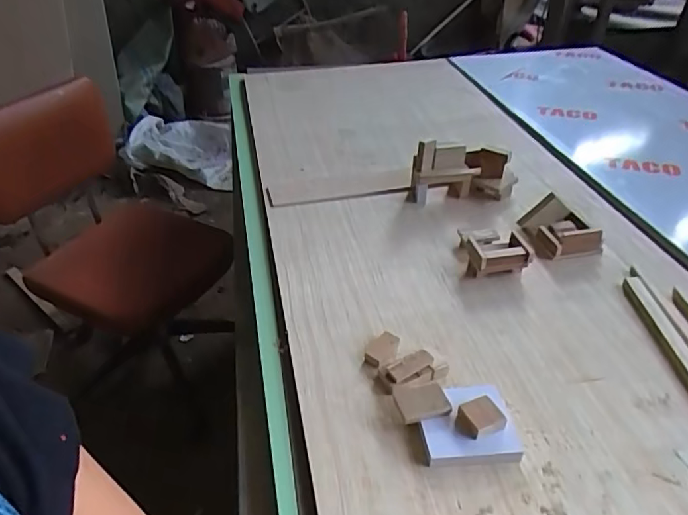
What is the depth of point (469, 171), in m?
1.045
